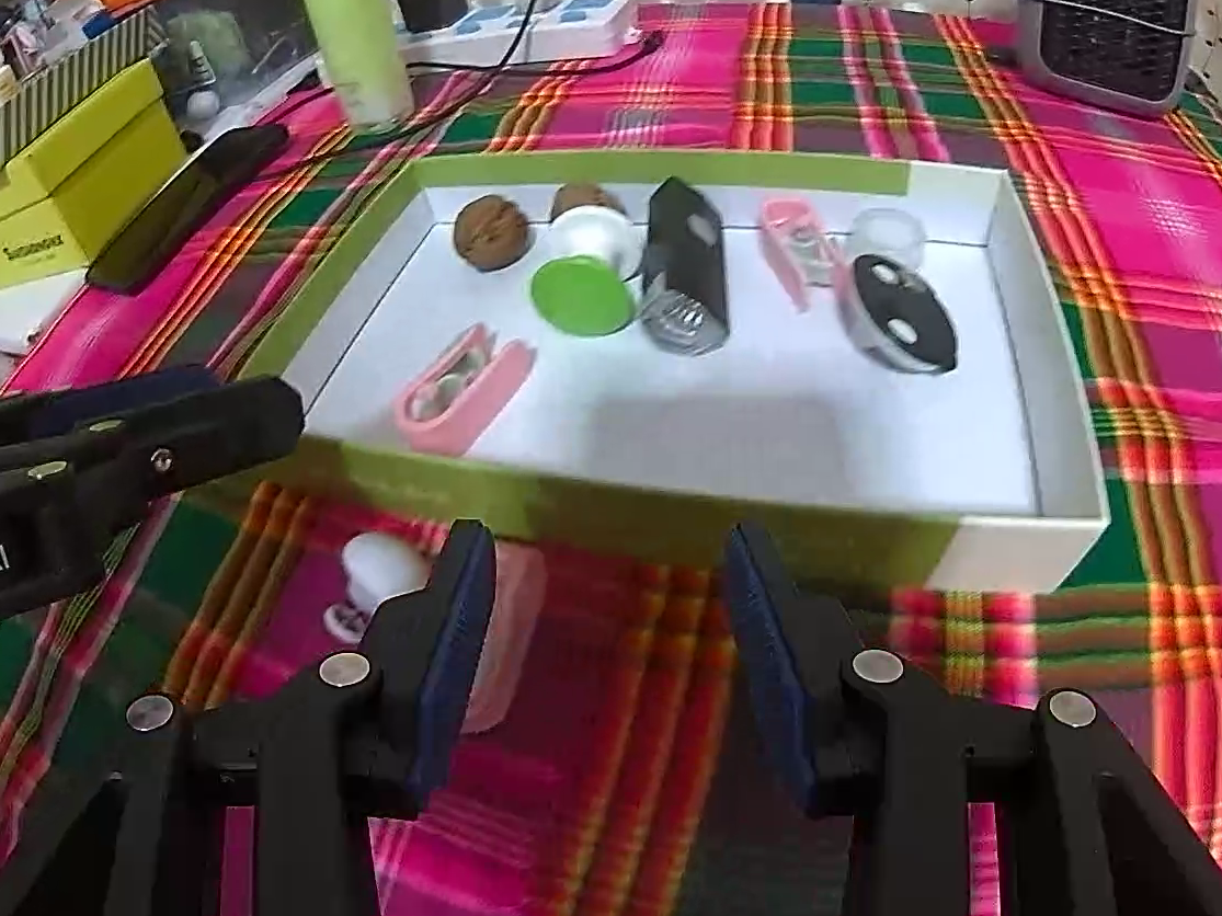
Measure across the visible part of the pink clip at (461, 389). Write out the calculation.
True size ≈ 2.6 cm
Edges: (433, 365), (494, 417)
Size in the image = √((494 − 433)² + (417 − 365)²) = 80 px
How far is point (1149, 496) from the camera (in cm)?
14.8
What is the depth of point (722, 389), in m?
0.20
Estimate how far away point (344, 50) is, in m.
0.35
